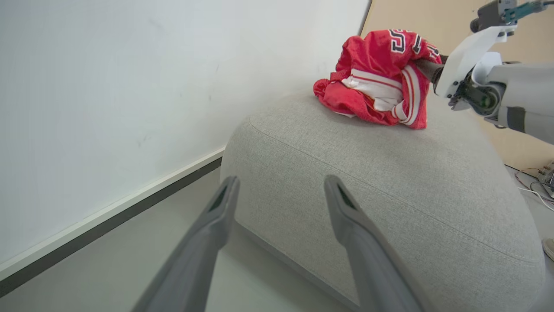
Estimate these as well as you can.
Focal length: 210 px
the seat at (390, 173) depth from viewpoint: 32 centimetres
point (472, 176) distance to camera: 33 centimetres
distance between point (513, 238) and the seat at (390, 173): 18 centimetres
camera proximity point (295, 64) vs point (513, 238): point (513, 238)
closest to lens, point (345, 78) or point (432, 229): point (432, 229)
measured depth of point (371, 18): 138 centimetres
Euclidean distance point (287, 86) to point (295, 64): 9 centimetres
